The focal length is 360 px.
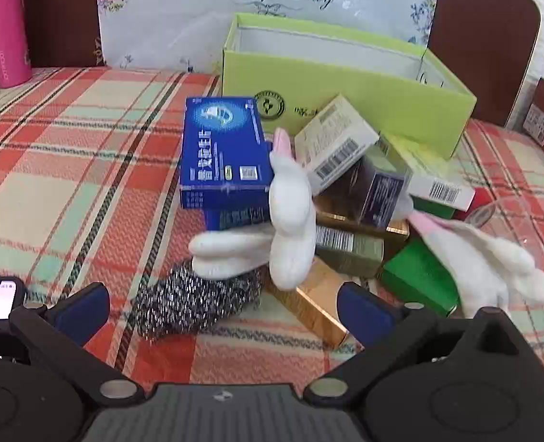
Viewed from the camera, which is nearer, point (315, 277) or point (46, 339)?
point (46, 339)

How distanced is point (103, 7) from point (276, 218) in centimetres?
45.1

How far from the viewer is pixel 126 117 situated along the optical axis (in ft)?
1.181

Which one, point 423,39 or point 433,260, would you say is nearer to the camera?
point 433,260

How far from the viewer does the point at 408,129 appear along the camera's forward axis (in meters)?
0.368

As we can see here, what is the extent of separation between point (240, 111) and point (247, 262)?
0.409 feet

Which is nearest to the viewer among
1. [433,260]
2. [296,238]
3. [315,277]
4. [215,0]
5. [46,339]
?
[46,339]

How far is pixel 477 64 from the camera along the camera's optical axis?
1.530 feet

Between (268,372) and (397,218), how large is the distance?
0.481 feet

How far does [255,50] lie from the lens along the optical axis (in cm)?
44.9

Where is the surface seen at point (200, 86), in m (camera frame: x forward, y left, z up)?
(0.436, 0.091, 0.176)

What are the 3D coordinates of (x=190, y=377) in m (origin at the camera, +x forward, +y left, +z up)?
(0.187, 0.044, -0.090)

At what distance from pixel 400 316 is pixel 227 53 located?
0.289m

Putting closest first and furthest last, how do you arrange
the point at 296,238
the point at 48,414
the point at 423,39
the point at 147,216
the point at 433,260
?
1. the point at 48,414
2. the point at 296,238
3. the point at 433,260
4. the point at 147,216
5. the point at 423,39

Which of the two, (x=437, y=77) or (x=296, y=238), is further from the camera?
(x=437, y=77)

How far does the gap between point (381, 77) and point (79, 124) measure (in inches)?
12.75

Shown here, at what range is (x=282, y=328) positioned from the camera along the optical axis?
0.727ft

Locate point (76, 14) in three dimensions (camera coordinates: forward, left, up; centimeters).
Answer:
(40.6, 28.2, 30.7)

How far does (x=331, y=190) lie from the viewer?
278mm

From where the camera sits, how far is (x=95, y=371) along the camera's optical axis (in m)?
0.062

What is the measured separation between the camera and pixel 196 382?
185 millimetres

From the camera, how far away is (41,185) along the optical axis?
0.886 ft

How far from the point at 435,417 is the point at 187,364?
0.553 feet
